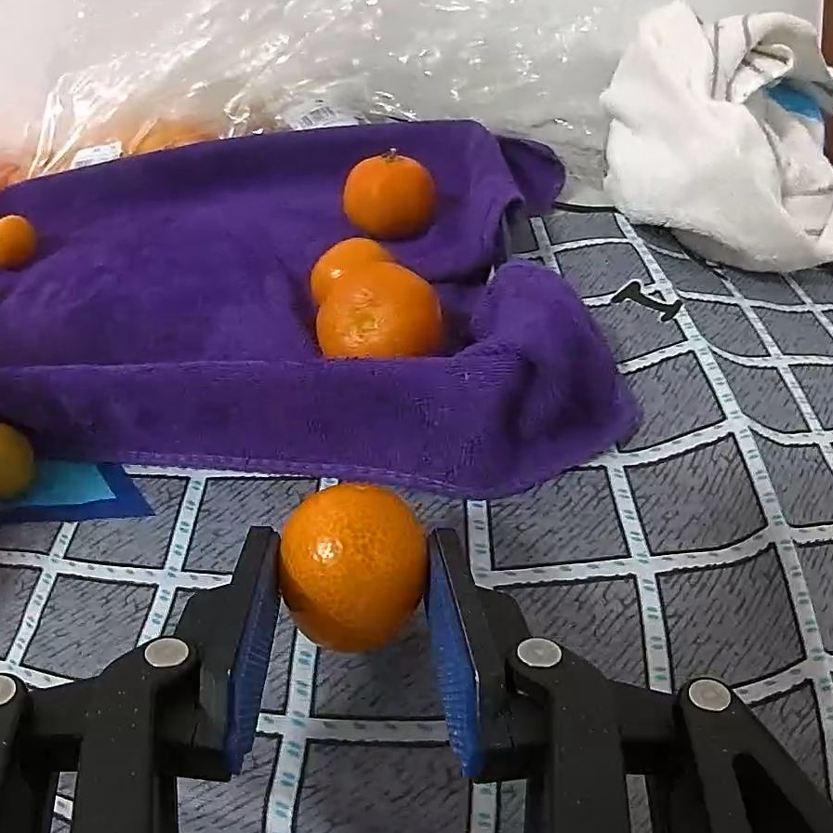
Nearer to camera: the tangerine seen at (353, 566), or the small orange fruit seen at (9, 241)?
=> The tangerine
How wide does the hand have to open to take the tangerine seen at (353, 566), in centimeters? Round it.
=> ~3 centimeters
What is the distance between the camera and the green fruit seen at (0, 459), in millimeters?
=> ~172 millimeters
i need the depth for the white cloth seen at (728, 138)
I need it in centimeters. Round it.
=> ~19 centimeters
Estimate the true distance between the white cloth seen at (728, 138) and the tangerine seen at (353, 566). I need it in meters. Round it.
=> ~0.23 meters
